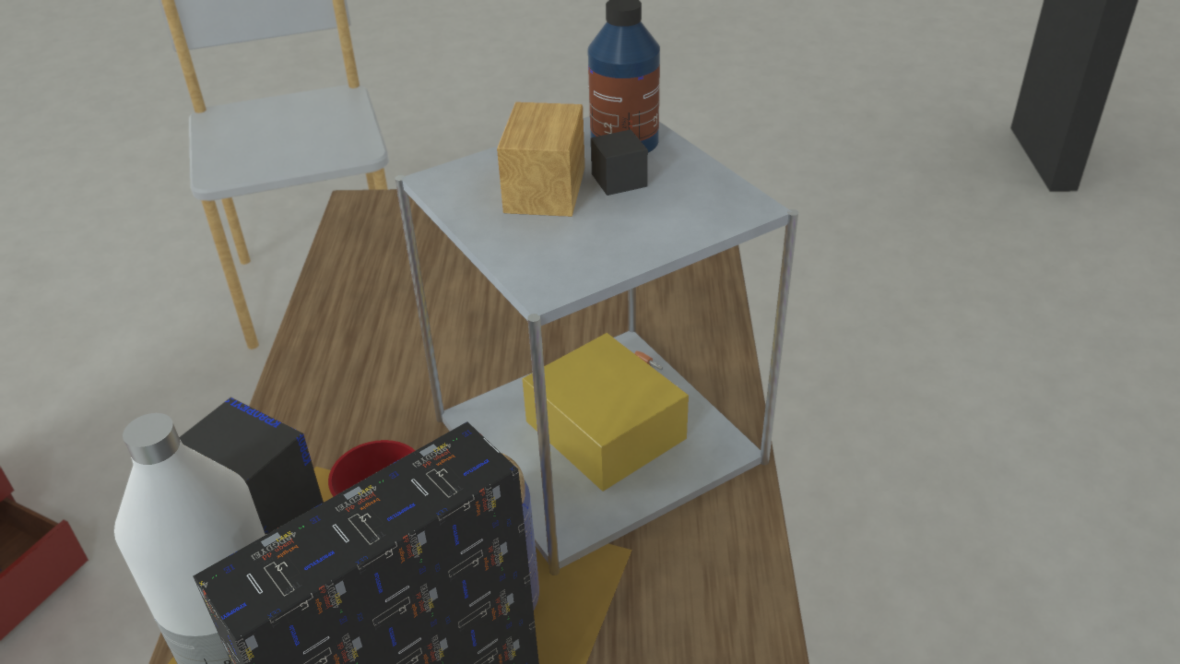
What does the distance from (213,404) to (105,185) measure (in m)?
1.170

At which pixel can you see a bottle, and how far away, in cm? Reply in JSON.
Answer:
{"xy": [180, 531], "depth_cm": 65.5}

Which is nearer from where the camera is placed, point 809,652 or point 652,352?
point 652,352

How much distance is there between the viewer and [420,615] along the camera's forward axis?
65.8 centimetres

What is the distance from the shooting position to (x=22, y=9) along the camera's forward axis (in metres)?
4.298

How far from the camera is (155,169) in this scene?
3248 millimetres

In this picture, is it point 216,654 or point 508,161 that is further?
point 508,161

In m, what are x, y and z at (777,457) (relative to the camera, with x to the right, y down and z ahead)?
(0.405, 0.272, 2.220)

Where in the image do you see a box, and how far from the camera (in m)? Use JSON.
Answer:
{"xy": [608, 410], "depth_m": 0.986}

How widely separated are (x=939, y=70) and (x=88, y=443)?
2942mm

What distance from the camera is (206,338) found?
2588mm

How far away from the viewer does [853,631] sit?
188.3 cm

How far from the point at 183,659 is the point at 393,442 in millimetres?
274

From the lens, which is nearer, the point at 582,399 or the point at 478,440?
the point at 478,440

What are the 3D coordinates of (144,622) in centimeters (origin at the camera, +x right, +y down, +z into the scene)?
(-84.1, 54.9, 194.1)

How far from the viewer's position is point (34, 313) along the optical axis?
8.828 ft

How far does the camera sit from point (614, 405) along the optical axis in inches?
39.04

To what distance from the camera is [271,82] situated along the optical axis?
370.1 centimetres

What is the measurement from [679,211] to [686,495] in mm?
290
